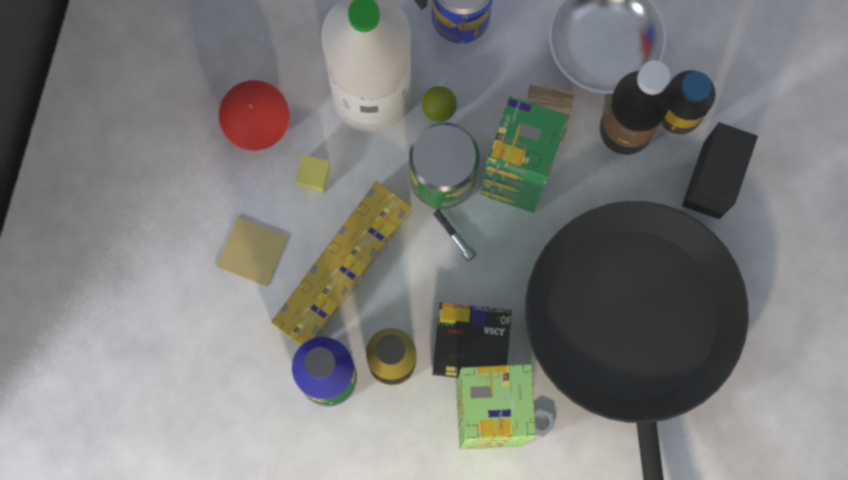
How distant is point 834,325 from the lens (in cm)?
188.9

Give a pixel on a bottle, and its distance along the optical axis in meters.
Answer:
(368,62), 1.673 meters

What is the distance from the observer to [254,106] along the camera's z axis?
1.852 metres

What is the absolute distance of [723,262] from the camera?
1865 millimetres

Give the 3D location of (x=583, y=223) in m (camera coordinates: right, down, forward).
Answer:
(0.173, -0.018, 1.870)

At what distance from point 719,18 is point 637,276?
1.018 ft

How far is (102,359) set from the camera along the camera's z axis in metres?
1.878

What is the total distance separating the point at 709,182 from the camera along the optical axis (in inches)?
71.35

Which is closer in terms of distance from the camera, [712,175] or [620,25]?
[712,175]

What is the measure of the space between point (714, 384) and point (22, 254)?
76.5 centimetres

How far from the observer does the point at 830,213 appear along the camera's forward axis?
1.909 metres

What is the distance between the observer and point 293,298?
72.98 inches

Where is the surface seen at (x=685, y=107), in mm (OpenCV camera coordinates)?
(277, -141, 1832)

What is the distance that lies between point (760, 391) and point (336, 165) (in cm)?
52.6

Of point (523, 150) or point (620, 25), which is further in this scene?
point (620, 25)

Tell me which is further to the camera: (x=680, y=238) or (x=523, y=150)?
(x=680, y=238)

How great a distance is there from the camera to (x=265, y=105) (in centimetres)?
185.4

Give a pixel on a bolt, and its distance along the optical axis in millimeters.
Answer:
(455, 237), 1890 millimeters

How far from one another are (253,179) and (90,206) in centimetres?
18.2
